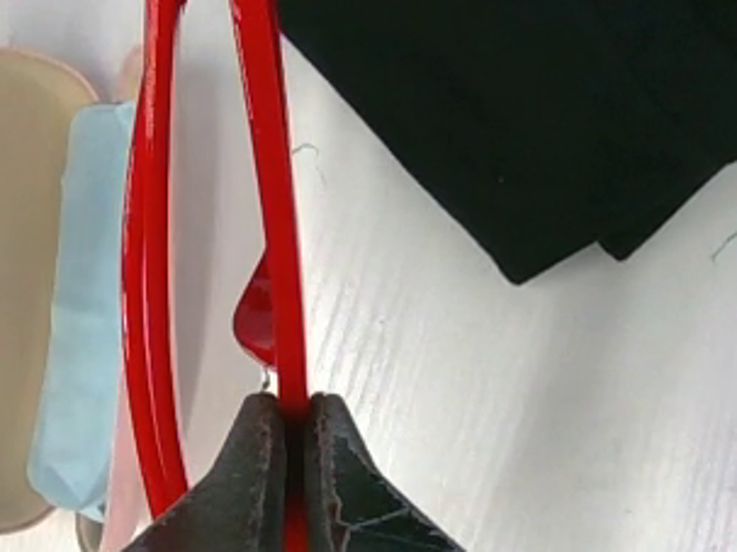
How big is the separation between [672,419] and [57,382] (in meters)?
0.201

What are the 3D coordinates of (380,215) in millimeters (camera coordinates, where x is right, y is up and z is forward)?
(4, 19, 305)

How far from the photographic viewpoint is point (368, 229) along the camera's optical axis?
0.305 metres

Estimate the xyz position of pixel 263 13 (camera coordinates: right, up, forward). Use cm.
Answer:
(-1.3, 3.2, 11.7)

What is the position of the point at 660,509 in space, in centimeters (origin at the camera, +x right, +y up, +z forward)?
(8.4, -6.8, 27.7)

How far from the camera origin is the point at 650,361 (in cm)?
28.1

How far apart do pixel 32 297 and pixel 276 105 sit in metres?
0.226

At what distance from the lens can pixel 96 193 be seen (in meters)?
0.321

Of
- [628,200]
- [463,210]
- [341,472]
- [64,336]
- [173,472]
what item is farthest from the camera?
[64,336]

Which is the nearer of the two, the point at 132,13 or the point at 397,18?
the point at 397,18

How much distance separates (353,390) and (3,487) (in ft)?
0.403

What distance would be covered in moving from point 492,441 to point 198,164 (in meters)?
0.133

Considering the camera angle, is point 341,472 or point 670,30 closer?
point 341,472

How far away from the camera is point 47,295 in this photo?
1.065ft

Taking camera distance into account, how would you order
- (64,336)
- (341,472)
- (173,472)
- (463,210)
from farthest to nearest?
(64,336)
(463,210)
(173,472)
(341,472)

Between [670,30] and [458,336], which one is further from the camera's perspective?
[458,336]

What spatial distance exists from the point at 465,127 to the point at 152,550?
216 millimetres

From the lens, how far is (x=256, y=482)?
0.336 feet

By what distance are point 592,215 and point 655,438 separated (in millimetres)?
69

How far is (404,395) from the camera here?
29.8cm

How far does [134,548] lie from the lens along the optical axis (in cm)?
8.6

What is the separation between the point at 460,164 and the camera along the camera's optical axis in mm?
284

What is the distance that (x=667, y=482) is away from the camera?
27.7 centimetres
